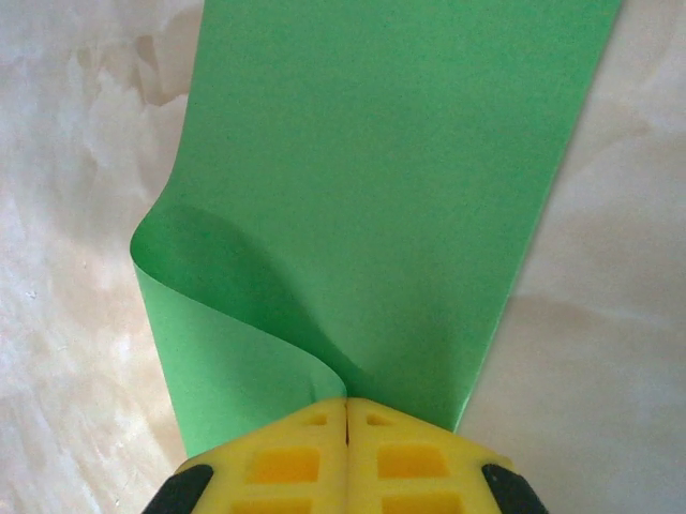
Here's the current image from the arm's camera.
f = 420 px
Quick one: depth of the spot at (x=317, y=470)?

Close to 0.064 meters.

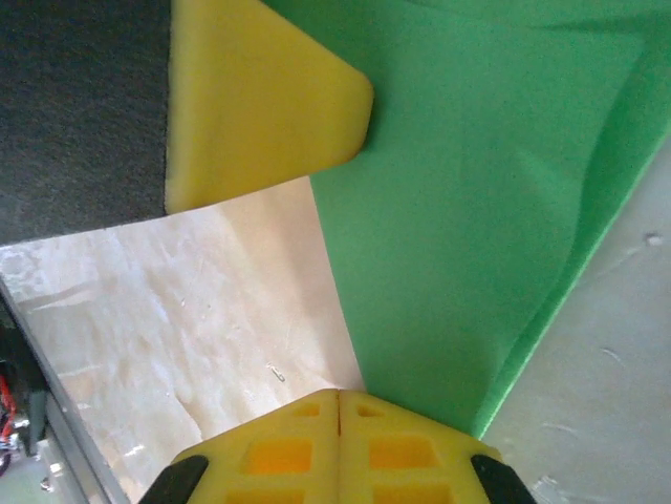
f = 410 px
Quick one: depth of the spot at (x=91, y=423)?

Close to 0.226 meters.

